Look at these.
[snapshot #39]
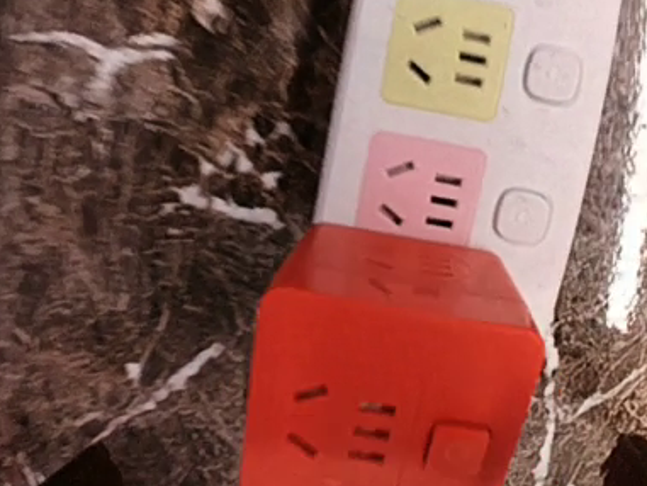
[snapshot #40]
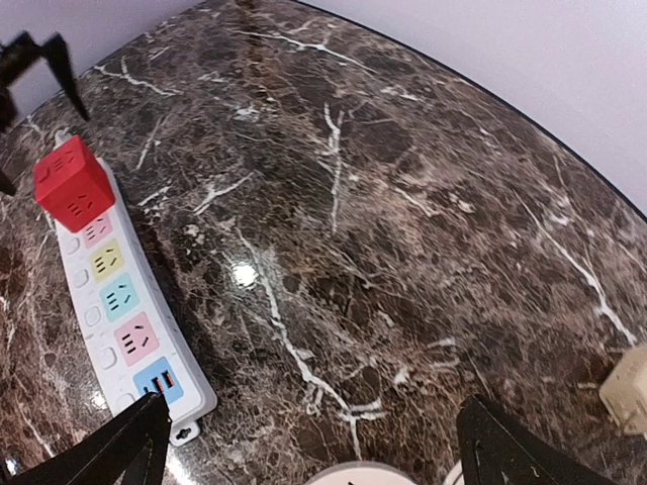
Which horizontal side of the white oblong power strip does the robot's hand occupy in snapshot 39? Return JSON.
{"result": "left"}

